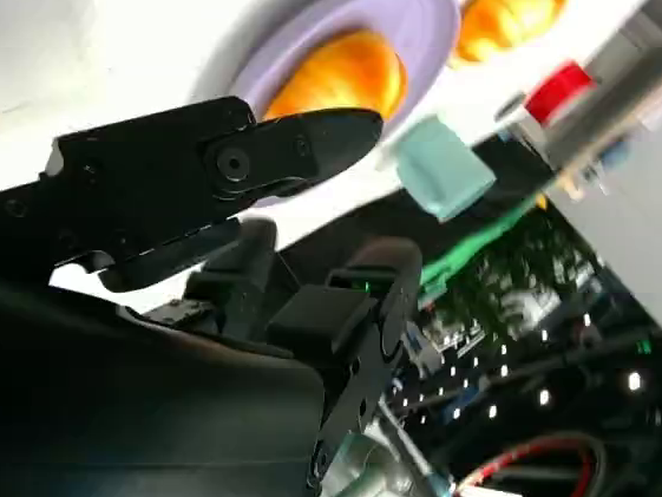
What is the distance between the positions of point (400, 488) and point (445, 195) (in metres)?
1.257

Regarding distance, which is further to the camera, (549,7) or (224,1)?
(549,7)

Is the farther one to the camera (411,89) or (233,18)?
(411,89)

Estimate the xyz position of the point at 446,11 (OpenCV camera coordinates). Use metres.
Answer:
(0.072, -0.148, 0.289)

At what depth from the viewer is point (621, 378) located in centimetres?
409.3

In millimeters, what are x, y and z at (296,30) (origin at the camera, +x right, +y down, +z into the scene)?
(-16, -105, 225)

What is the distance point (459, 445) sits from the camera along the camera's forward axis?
4.899 m

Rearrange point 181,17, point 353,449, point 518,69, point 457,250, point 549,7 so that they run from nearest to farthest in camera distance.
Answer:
point 181,17
point 549,7
point 518,69
point 457,250
point 353,449

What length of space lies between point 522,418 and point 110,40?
5221mm

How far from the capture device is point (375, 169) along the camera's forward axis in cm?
55.2

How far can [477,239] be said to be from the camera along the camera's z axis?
1.042 m

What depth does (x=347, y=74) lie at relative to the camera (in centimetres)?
26.7

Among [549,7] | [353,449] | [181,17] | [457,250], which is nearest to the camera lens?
[181,17]

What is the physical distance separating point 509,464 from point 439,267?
4.459m

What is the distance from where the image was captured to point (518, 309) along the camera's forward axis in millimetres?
4207

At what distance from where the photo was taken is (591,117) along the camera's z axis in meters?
2.037

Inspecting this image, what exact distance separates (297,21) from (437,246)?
80.4 cm

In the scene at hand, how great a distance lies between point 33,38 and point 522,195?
1.026m

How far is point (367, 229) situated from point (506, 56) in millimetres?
526

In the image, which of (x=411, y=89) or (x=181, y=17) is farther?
(x=411, y=89)

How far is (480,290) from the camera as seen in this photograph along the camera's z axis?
433.3 cm

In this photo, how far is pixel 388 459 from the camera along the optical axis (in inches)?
52.65

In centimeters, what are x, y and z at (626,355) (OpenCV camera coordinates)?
(262.6, 95.9, 404.6)
